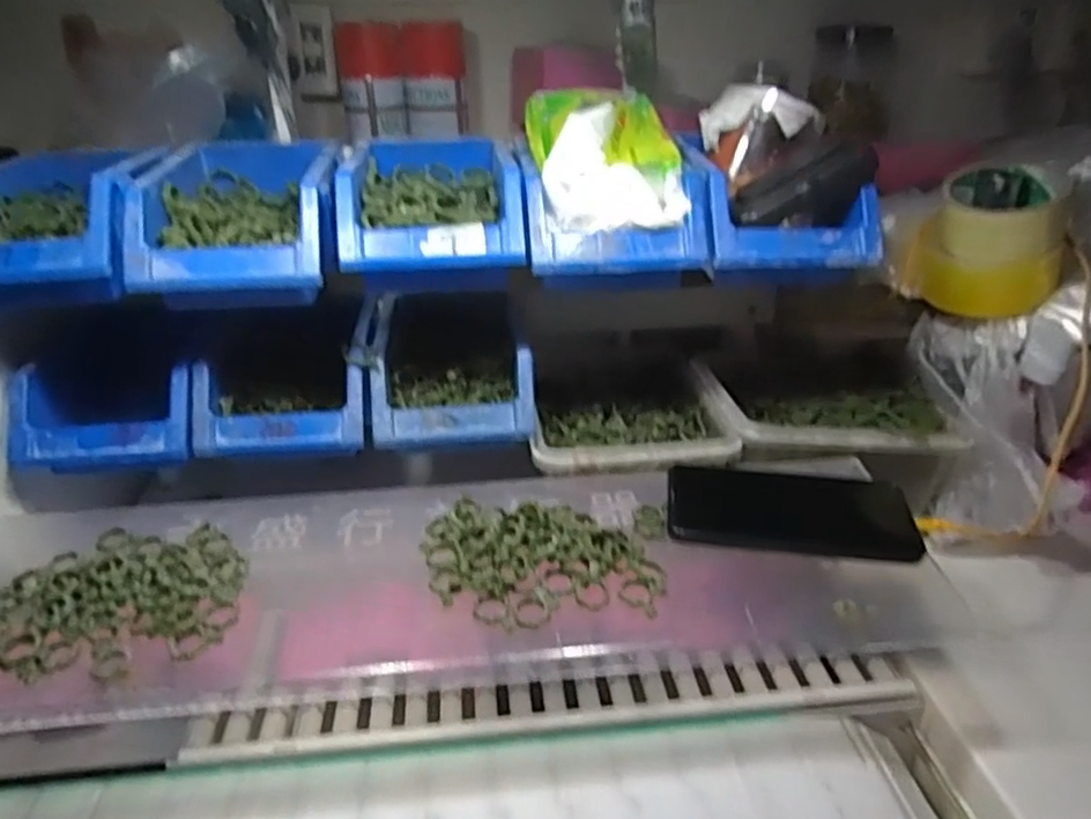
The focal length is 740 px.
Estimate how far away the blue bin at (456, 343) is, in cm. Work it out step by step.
Endpoints: (369, 371), (533, 371)
Actual size: about 13.6 cm
Size in pixels = 533 - 369 = 164 px
Distance from the camera = focal length * actual size / size in pixels = 740 * 13.6 / 164 = 61.4 cm
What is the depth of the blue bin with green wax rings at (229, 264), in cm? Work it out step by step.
Endpoints: (124, 203), (331, 203)
Actual size: about 15.3 cm
Size in pixels = 331 - 124 = 207 px
Distance from the camera = focal length * actual size / size in pixels = 740 * 15.3 / 207 = 54.7 cm
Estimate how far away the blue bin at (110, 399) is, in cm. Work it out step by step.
Endpoints: (8, 390), (190, 390)
Actual size: about 14.9 cm
Size in pixels = 190 - 8 = 182 px
Distance from the camera = focal length * actual size / size in pixels = 740 * 14.9 / 182 = 60.6 cm
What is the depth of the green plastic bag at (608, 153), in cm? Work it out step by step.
Endpoints: (533, 159), (682, 159)
Actual size: about 11.3 cm
Size in pixels = 682 - 533 = 149 px
Distance from the camera = focal length * actual size / size in pixels = 740 * 11.3 / 149 = 56.1 cm
